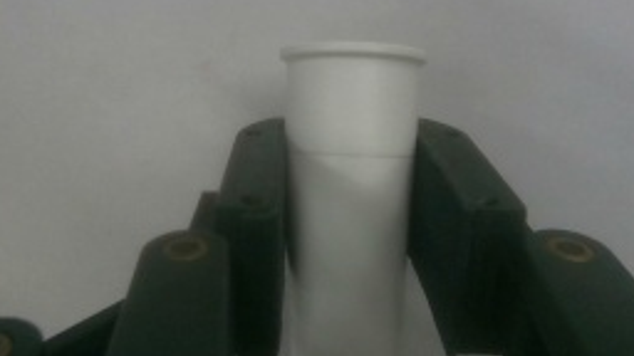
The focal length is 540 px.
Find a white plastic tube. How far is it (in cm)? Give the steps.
Location: (352, 80)
Edges: (293, 231), (404, 231)
Size in pixels = 404 - 293 = 111 px
Physical size ~ 1.7 cm
Distance from the camera = focal length * physical size / size in pixels = 540 * 1.7 / 111 = 8.3 cm
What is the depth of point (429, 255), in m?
0.08
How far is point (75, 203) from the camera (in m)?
0.12
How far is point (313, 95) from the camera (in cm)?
7.9
